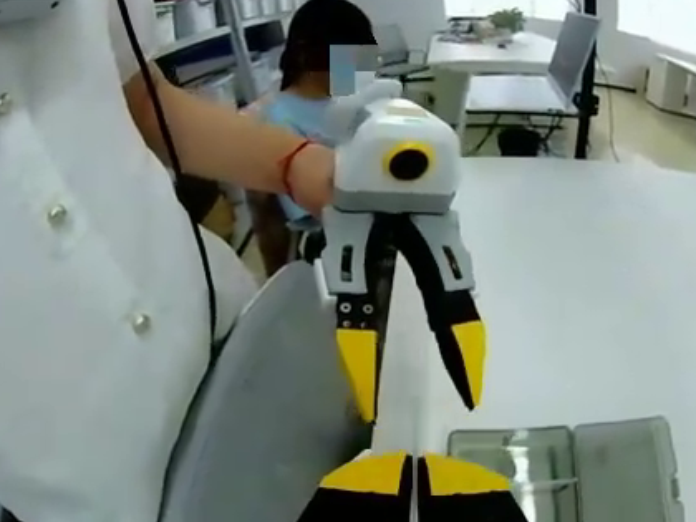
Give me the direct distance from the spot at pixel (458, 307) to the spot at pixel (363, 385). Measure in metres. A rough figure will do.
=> Around 0.07 m, point to point.
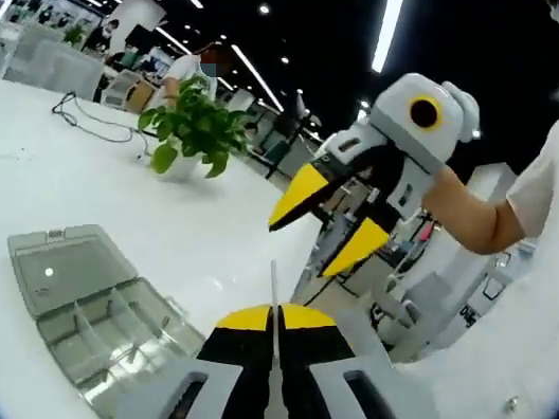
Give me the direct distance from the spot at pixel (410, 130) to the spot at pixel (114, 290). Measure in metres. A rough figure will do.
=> Around 0.33 m, point to point.
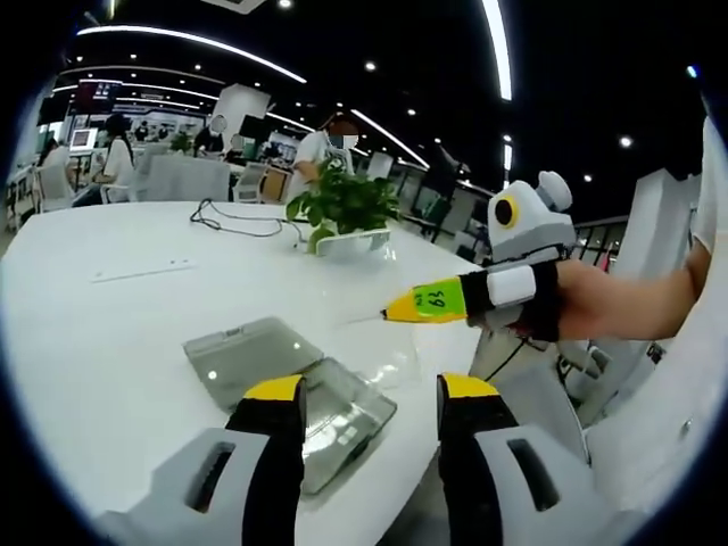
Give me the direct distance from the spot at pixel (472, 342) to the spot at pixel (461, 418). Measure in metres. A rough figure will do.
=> Around 0.57 m, point to point.
